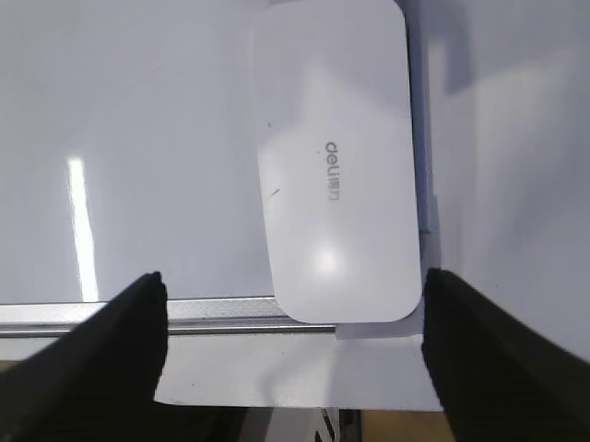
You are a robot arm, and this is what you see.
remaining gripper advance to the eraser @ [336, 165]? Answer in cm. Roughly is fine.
The eraser @ [336, 165] is 7 cm ahead.

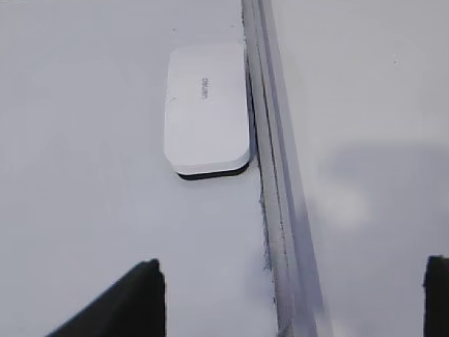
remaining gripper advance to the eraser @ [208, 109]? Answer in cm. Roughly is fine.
The eraser @ [208, 109] is 27 cm ahead.

